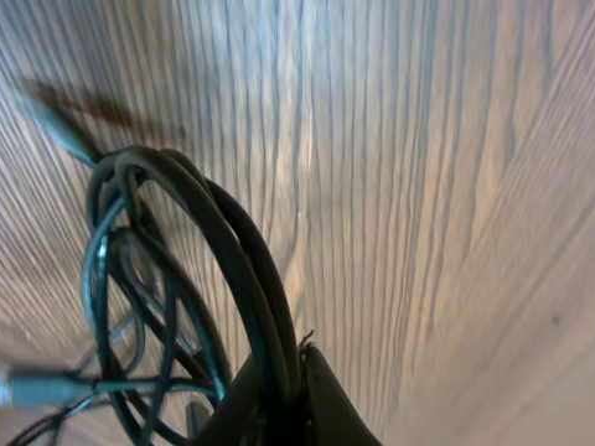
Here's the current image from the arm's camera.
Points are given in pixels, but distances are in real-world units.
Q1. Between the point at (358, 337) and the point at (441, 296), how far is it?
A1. About 2.9 inches.

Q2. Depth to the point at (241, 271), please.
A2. About 2.8 inches.

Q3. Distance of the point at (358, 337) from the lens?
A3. About 12.8 inches.

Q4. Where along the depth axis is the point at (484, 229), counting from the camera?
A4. About 10.5 inches.

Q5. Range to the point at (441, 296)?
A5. About 12.4 inches.

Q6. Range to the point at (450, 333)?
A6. About 14.4 inches.

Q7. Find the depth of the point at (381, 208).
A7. About 8.9 inches.

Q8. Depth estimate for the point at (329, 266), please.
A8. About 9.9 inches.

